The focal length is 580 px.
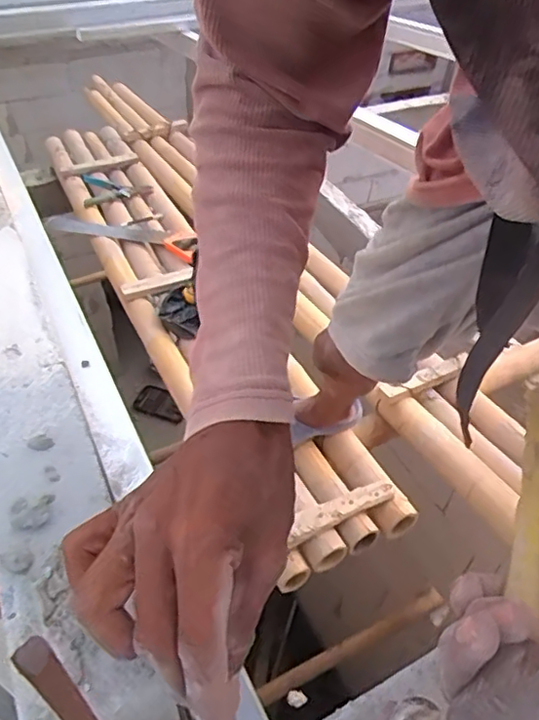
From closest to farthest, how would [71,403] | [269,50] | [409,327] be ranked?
1. [269,50]
2. [71,403]
3. [409,327]

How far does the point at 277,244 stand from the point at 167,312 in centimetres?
111.1

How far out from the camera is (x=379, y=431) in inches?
52.50

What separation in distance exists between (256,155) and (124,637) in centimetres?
26.8

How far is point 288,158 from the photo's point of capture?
1.153 ft

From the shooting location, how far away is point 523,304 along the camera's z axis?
1.093 ft

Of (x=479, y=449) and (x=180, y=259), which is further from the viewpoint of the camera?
(x=180, y=259)

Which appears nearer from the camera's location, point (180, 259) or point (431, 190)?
point (431, 190)

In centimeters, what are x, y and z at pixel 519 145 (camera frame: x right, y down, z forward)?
(10.7, -9.2, 24.3)

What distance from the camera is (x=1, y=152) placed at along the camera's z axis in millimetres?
914

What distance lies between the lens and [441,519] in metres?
2.000

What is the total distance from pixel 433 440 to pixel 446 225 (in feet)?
2.773

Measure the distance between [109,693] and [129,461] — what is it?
0.666ft

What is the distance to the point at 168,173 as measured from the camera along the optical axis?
1972 millimetres

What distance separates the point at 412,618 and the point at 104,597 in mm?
2315

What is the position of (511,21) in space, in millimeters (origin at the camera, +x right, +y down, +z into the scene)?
(93, -130, 216)

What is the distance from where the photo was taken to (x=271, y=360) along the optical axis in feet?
1.058

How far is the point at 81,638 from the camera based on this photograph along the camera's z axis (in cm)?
31.4

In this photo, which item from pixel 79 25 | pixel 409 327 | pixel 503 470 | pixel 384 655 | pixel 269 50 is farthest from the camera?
pixel 384 655

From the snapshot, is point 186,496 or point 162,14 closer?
point 186,496

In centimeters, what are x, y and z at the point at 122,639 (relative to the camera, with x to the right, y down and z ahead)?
(-6.9, 12.9, 27.6)

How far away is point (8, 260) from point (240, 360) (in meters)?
0.418

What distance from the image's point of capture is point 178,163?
201.7 cm
